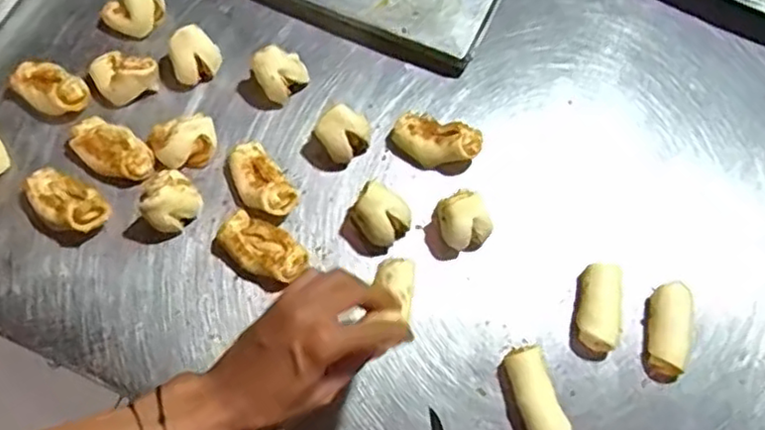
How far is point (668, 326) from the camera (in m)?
0.608
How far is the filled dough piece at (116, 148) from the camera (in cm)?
66.7
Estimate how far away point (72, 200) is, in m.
0.633
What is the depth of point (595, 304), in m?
0.616
